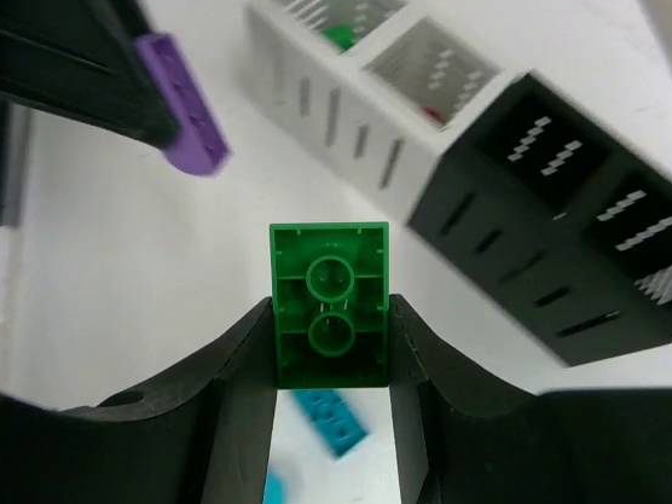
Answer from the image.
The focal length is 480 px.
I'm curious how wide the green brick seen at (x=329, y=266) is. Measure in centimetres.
3.2 cm.
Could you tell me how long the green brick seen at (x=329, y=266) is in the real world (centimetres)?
4.8 cm.
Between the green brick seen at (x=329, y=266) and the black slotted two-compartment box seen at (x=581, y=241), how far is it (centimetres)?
23.7 cm.
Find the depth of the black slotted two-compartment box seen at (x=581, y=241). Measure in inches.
12.3 in.
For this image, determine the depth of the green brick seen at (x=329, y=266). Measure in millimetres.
136 mm.
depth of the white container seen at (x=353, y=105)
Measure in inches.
13.6 in.
